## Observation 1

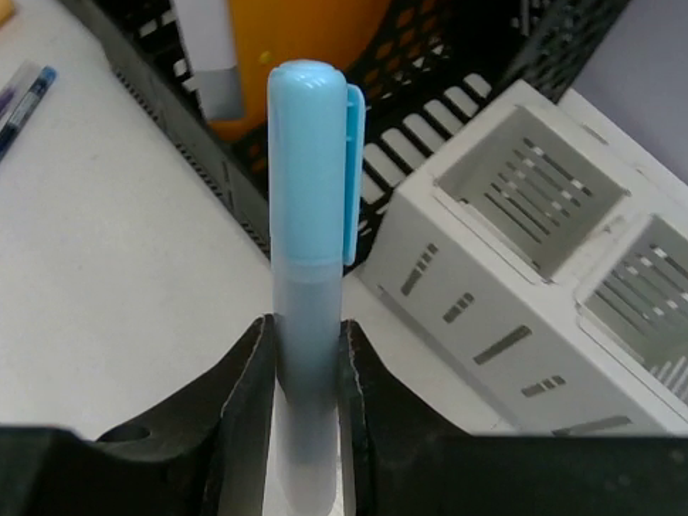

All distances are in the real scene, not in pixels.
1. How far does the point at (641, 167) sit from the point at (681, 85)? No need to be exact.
My estimate is 7 centimetres.
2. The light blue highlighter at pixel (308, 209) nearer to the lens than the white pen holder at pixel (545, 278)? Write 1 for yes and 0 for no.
1
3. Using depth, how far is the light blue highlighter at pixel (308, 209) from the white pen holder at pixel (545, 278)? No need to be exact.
Close to 19 centimetres.
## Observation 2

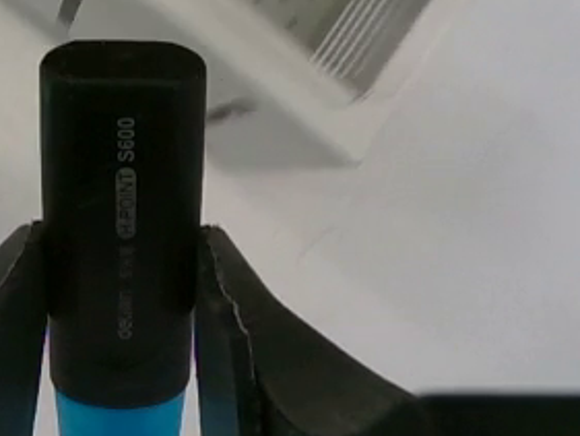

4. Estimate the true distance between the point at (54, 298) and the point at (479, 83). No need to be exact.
About 32 centimetres.
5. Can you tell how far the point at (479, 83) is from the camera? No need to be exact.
I'd say 41 centimetres.
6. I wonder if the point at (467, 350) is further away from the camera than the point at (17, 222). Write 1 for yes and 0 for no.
1
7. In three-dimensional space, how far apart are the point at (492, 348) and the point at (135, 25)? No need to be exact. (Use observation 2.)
Close to 24 centimetres.
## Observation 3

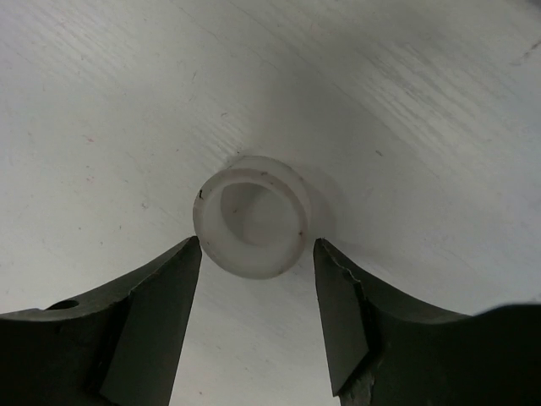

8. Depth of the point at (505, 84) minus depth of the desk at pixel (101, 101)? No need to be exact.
Something like -3 centimetres.
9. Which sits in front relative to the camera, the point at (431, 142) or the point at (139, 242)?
the point at (431, 142)
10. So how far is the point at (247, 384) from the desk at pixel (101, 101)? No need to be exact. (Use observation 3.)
I get 18 centimetres.
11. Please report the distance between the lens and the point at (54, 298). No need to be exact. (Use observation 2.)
Roughly 13 centimetres.
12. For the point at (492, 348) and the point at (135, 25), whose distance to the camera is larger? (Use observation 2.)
It would be the point at (492, 348).
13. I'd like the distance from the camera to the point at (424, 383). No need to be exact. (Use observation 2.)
About 40 centimetres.
